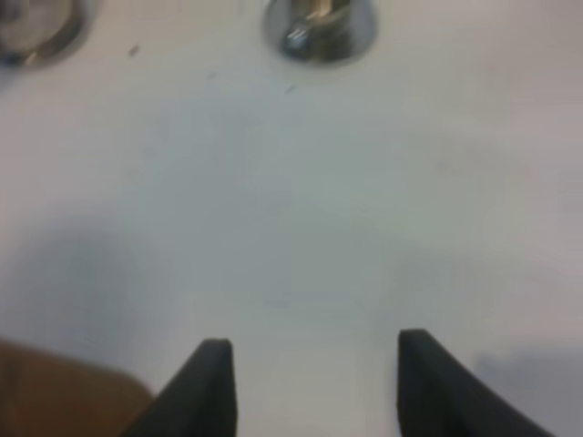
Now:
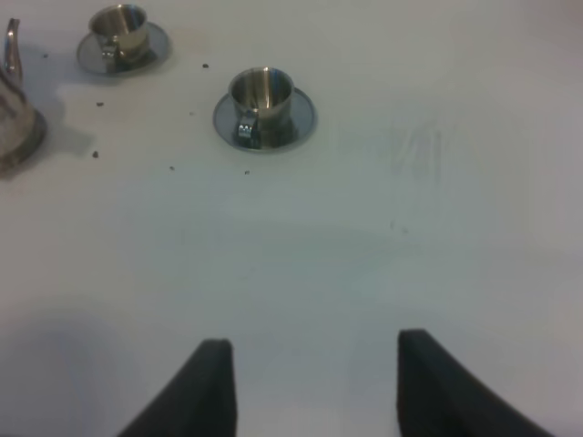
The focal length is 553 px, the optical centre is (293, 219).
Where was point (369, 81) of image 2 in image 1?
out of view
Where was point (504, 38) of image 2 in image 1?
out of view
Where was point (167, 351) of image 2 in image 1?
[194, 271]
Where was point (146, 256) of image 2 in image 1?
[180, 168]
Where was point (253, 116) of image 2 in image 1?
[307, 24]
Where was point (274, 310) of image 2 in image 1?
[308, 241]
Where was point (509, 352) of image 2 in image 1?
[554, 314]
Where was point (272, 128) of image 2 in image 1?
[326, 39]
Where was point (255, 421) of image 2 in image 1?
[278, 352]
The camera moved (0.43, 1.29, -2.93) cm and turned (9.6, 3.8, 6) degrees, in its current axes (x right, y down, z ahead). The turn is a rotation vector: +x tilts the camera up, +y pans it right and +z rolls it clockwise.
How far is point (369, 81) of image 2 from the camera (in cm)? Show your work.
Same point in image 1: out of view, so can't triangulate
Depth by eye ≈ 59.1 cm
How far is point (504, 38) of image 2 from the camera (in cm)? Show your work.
Same point in image 1: out of view, so can't triangulate
Depth by eye ≈ 64.1 cm
